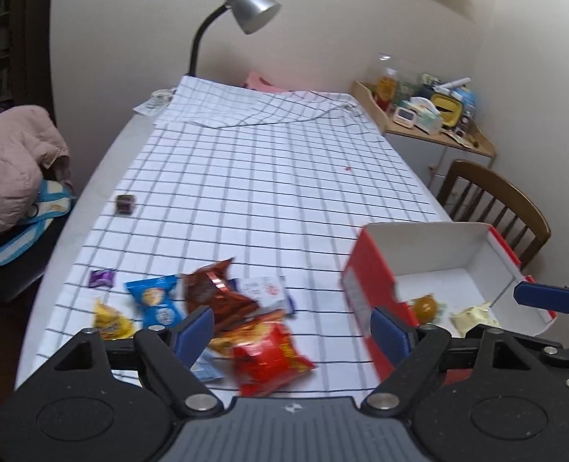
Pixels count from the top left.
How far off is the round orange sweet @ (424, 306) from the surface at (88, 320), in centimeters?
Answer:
45.9 centimetres
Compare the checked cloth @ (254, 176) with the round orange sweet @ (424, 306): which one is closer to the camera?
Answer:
the round orange sweet
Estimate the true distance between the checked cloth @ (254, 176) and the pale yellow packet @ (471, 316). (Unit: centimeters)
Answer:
48.5 centimetres
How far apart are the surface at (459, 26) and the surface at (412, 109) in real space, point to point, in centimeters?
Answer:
55.2 centimetres
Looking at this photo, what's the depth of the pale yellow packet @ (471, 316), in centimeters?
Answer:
38.9 centimetres
